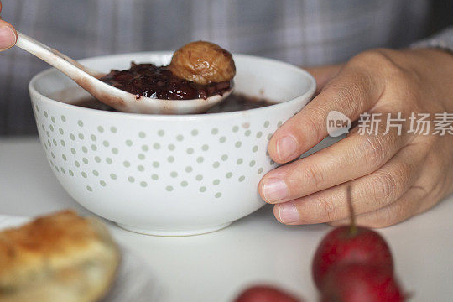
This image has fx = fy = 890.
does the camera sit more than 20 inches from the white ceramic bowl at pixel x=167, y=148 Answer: No.
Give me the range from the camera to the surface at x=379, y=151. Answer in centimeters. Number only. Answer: 38.3
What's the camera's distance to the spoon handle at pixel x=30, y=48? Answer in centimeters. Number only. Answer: 38.2
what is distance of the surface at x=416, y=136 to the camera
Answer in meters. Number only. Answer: 0.410
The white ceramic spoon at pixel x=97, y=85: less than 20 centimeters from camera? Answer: No.
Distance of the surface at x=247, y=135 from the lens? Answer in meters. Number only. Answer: 0.353
